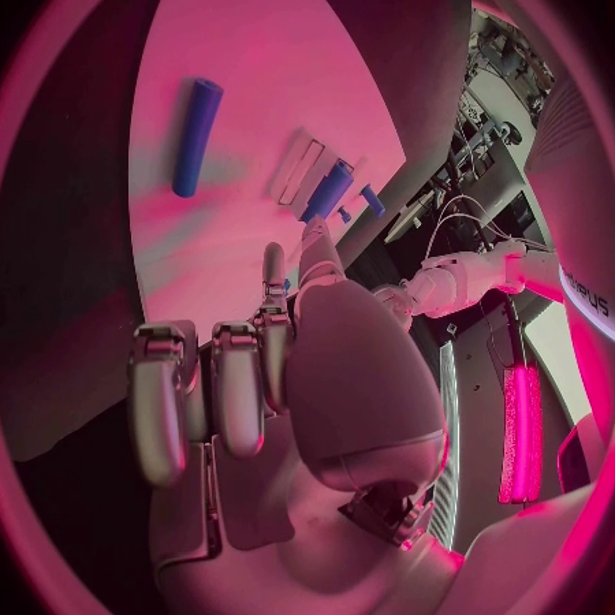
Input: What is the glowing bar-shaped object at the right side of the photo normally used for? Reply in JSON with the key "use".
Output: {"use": "giving light"}
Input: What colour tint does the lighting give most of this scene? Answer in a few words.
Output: Pink or magenta
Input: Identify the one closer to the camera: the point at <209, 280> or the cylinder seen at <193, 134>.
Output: The cylinder seen at <193, 134>
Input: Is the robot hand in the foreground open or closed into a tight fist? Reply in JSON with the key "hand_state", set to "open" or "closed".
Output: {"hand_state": "open"}
